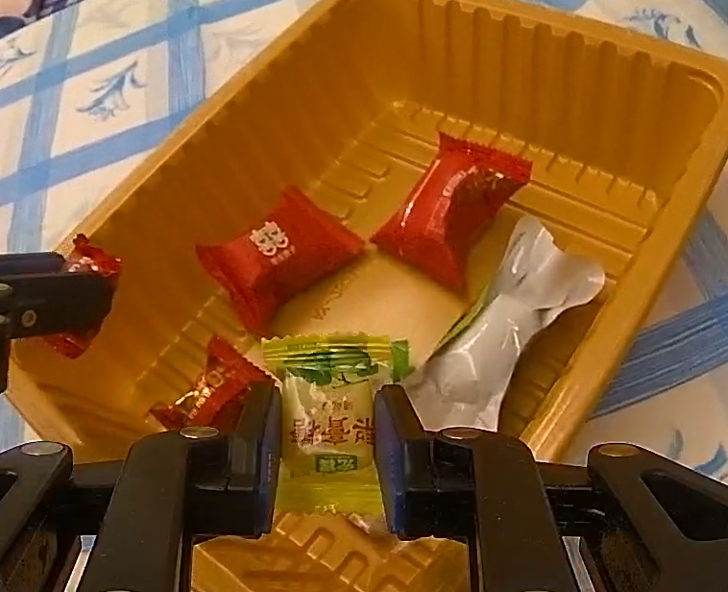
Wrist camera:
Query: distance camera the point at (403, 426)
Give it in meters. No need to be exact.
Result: approx. 0.11 meters
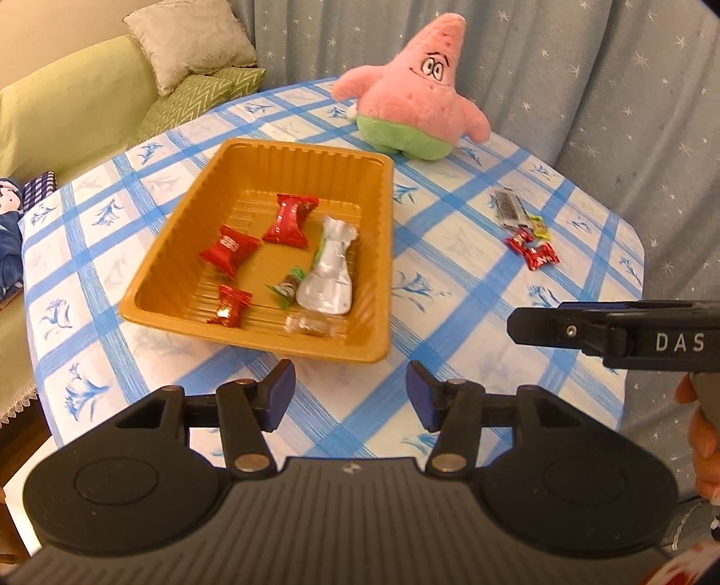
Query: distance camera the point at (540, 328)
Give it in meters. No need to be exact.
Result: approx. 0.14 meters
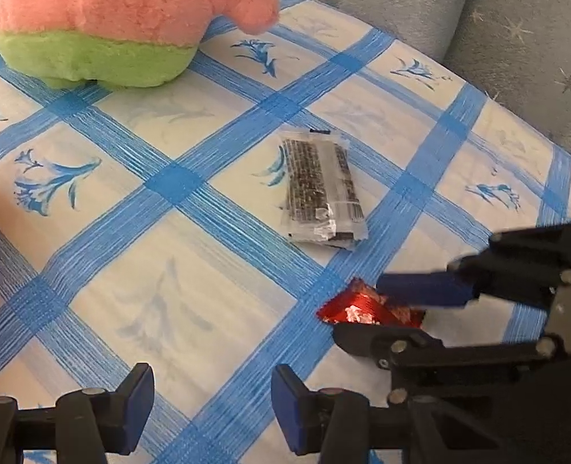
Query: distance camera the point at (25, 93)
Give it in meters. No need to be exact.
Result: approx. 0.28 meters
